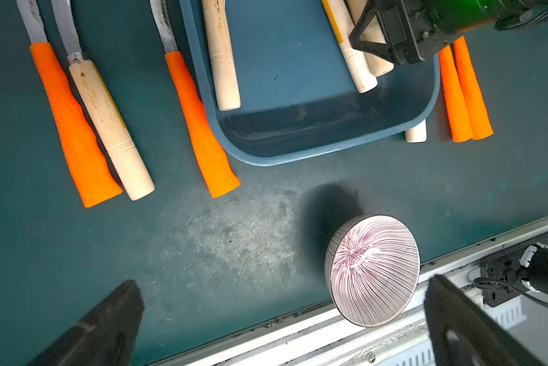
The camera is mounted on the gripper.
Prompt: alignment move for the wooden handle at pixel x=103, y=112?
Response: Left 15.4 centimeters, up 0.4 centimeters

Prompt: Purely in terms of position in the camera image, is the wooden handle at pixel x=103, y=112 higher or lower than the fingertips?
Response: Higher

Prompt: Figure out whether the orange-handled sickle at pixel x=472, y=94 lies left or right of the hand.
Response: Right

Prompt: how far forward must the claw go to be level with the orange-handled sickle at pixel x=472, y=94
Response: Around 29.8 centimeters

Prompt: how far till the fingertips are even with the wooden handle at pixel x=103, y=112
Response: Around 17.1 centimeters

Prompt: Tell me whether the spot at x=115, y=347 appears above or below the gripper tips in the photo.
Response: Below

